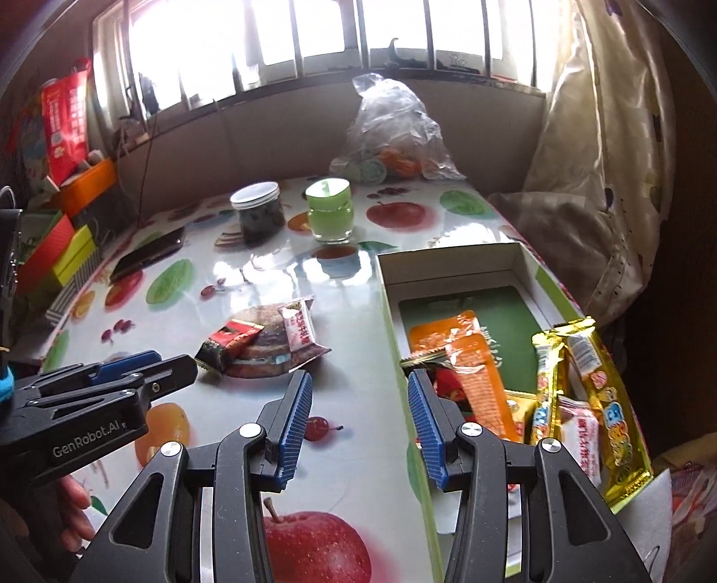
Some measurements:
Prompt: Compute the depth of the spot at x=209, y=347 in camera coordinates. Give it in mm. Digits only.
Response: 201

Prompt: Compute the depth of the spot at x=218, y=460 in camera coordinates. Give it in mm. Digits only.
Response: 61

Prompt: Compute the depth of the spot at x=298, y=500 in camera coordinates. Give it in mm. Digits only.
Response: 133

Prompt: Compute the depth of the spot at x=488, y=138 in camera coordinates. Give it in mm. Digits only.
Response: 500

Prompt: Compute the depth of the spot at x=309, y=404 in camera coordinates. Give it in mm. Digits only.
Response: 107

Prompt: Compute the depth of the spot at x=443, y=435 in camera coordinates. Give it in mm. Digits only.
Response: 74

